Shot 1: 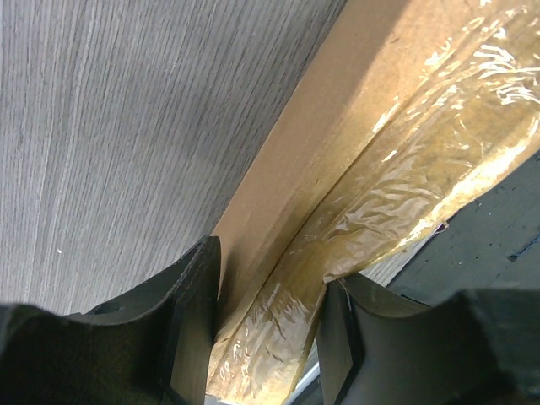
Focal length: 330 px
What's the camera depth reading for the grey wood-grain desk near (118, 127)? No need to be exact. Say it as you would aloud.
one hundred seventy-four millimetres
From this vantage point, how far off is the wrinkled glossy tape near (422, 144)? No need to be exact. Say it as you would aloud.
eighty-seven millimetres
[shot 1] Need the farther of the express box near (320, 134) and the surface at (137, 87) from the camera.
the surface at (137, 87)
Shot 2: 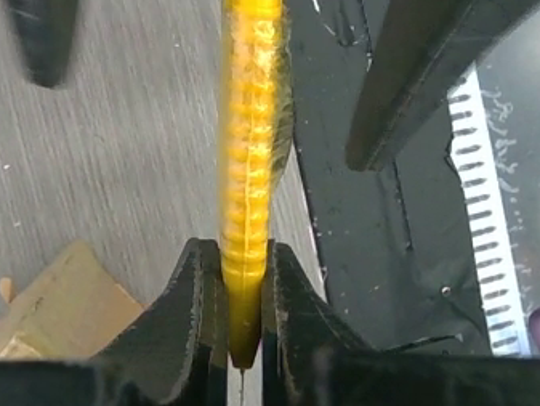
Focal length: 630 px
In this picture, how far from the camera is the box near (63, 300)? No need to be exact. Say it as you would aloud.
two hundred sixty-six millimetres
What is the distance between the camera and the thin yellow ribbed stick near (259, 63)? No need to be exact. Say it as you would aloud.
one hundred millimetres
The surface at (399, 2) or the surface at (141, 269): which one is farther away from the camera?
the surface at (141, 269)
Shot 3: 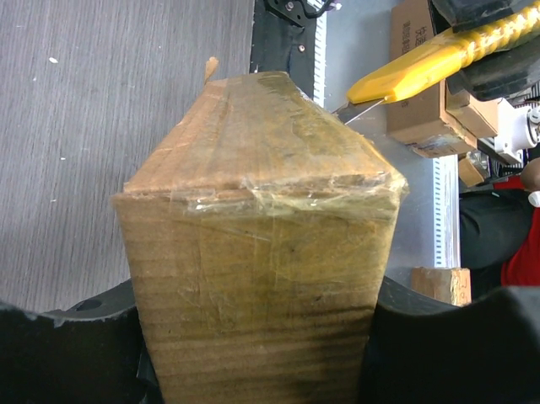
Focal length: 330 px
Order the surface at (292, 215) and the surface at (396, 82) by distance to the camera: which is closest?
the surface at (292, 215)
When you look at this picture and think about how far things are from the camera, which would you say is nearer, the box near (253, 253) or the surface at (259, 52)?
the box near (253, 253)
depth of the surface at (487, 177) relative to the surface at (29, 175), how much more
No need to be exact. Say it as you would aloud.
two thousand four hundred nine millimetres
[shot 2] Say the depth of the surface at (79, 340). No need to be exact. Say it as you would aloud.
two hundred forty-six millimetres
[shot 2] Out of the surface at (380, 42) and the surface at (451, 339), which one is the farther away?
the surface at (451, 339)
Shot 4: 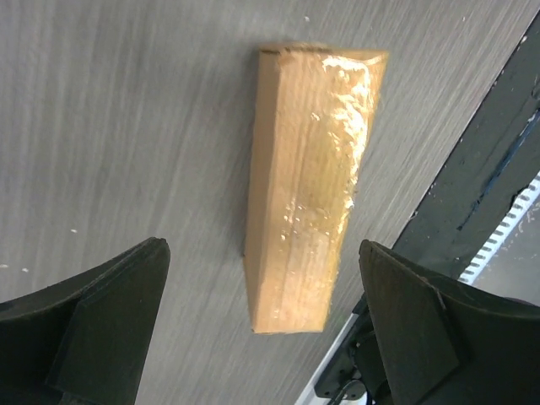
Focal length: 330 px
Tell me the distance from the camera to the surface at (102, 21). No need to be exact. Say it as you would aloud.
two hundred eight millimetres
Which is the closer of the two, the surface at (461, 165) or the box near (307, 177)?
the box near (307, 177)
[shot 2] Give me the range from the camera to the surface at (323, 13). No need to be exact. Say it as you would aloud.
three hundred ninety-three millimetres
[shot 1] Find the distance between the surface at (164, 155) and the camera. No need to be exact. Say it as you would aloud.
one hundred eighty-four millimetres
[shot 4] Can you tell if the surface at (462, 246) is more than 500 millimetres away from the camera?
no
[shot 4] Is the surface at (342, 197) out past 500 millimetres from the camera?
no
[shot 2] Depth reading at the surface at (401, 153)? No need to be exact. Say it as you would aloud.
four hundred six millimetres
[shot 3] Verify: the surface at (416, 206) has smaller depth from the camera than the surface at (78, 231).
no
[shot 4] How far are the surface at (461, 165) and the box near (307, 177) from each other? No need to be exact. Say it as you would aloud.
two hundred eight millimetres
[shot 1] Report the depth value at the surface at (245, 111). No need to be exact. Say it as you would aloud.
one hundred seventy-one millimetres
